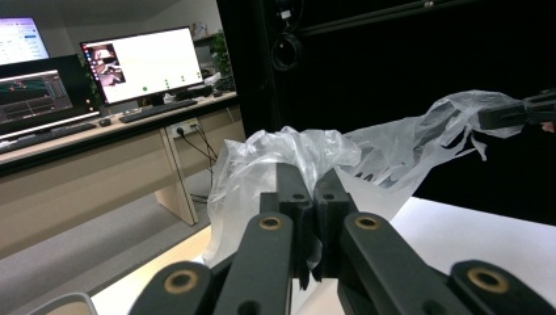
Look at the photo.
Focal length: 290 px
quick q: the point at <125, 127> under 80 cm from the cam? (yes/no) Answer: No.
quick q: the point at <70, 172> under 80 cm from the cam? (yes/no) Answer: No.
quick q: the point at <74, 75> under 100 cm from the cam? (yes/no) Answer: No.
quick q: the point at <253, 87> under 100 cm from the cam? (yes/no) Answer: No.
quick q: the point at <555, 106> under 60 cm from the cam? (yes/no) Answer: Yes.
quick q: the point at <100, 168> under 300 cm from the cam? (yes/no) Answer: Yes.
